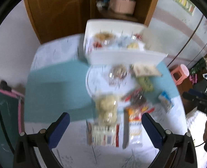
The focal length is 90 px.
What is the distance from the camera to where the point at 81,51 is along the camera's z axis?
336 mm

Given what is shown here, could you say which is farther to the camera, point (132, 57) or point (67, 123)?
point (132, 57)

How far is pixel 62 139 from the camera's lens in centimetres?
18.6

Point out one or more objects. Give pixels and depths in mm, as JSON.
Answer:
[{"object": "desk", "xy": [52, 83], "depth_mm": 263}]

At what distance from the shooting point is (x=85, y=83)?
0.269 metres

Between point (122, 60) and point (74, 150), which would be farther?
point (122, 60)

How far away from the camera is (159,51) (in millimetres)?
286

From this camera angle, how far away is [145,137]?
0.197 meters

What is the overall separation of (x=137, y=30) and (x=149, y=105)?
1.285 ft

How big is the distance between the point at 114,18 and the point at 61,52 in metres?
0.454

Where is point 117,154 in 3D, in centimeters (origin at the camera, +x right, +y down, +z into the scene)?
(3.9, 19.5, 17.5)

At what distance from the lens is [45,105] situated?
0.228 meters

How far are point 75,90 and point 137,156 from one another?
0.288m

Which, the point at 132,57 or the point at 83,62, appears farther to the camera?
the point at 83,62

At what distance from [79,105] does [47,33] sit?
1.305m

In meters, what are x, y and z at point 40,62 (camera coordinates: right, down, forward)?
(-0.293, -0.105, 0.308)

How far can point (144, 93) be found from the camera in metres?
0.261

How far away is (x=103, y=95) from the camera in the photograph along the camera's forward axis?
253mm
